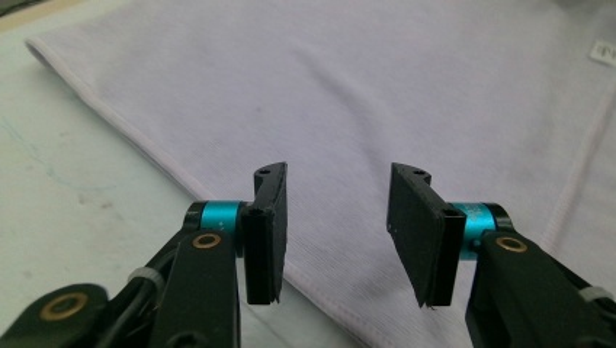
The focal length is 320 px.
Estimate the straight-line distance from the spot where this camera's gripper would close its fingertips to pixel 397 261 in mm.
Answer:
55

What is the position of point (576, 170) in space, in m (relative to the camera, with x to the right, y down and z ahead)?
(0.153, -0.002, 0.179)

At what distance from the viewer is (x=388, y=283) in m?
0.138

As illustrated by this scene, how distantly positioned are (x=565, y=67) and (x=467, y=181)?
154 millimetres

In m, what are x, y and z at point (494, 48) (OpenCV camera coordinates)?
(0.149, -0.100, 0.250)

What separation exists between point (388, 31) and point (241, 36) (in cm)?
12.1

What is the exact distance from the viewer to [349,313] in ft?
0.427

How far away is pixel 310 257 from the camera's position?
14.4 centimetres

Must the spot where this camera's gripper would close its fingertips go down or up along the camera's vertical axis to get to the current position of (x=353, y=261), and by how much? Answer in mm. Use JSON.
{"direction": "down", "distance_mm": 33}

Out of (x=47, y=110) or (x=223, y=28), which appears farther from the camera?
(x=223, y=28)

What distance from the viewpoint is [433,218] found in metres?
0.074

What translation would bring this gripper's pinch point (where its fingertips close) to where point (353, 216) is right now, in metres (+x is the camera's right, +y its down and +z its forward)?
(0.013, 0.014, 0.044)

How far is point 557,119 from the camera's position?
20.3cm

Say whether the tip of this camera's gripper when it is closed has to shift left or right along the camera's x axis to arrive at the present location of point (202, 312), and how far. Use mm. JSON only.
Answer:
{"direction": "left", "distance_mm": 27}

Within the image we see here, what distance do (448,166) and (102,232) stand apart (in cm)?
18.3

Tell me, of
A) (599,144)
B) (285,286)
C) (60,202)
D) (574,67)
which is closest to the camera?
(285,286)

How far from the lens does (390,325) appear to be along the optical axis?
0.128 m

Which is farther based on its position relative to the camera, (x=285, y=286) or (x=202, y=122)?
(x=202, y=122)

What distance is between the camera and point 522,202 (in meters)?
0.165

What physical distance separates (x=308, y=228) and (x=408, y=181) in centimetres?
7.2

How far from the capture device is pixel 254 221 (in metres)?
0.073

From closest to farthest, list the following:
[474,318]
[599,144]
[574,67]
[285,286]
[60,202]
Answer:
[474,318] < [285,286] < [60,202] < [599,144] < [574,67]

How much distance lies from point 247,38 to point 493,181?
202mm

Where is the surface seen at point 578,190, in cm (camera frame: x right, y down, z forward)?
(14.7, 0.9, 17.0)

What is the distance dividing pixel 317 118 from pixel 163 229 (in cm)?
10.8

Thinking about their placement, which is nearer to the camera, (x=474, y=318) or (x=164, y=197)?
(x=474, y=318)

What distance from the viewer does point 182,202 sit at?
16.0 cm
